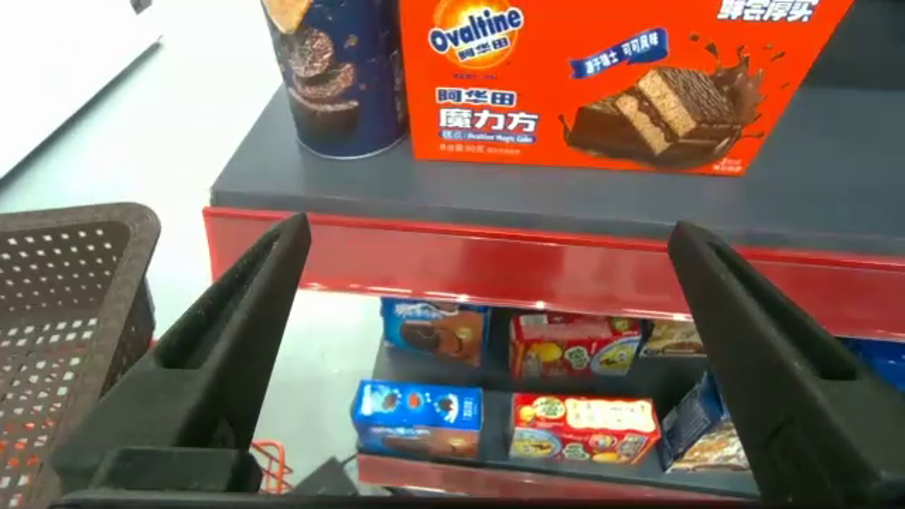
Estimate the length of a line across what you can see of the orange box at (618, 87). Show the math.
Real size ≈ 17.8 cm
Endpoints: (407, 87), (796, 87)
Size in the image = 796 - 407 = 389 px
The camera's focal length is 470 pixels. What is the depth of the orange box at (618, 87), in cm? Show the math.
Distance = focal length × real size / size in the image = 470 × 17.8 / 389 = 21.5 cm
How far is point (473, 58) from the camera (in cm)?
21.3
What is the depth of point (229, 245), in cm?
24.6
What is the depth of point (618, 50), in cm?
20.3
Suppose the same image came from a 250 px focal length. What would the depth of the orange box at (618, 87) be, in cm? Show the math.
Distance = focal length × real size / size in the image = 250 × 17.8 / 389 = 11.4 cm
